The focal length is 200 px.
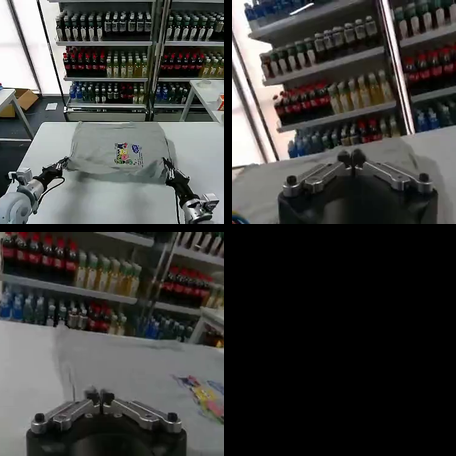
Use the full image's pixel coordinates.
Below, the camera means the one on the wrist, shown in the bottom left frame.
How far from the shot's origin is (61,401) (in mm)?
309

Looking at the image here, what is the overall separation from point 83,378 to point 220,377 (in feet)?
1.195

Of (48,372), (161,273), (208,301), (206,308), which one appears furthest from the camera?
(208,301)

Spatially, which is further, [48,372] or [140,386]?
[140,386]

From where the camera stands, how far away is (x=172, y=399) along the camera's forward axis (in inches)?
15.75

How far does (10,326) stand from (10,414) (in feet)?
0.903

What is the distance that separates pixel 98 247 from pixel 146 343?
116.4cm

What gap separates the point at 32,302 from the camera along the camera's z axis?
1201mm

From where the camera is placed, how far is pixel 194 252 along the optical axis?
1.365 meters

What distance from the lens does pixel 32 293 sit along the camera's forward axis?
1.306 metres

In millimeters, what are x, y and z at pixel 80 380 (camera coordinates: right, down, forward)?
(-59, 68, 368)

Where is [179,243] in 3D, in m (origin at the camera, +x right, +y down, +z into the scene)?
(0.428, -0.640, 1.346)

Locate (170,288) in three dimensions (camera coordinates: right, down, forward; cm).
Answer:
(39.2, -37.7, 143.4)

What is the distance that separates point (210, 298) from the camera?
1.568m

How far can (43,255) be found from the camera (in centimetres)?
111.1

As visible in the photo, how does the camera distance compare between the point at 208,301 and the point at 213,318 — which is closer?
the point at 213,318

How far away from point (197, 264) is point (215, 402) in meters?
1.603

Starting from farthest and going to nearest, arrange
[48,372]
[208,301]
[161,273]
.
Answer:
[208,301] → [161,273] → [48,372]

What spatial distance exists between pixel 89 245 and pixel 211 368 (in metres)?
1.271

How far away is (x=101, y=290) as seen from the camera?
51.09 inches

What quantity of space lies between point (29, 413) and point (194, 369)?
0.424 metres

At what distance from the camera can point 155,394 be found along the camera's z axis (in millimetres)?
396

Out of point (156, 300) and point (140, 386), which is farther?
point (156, 300)
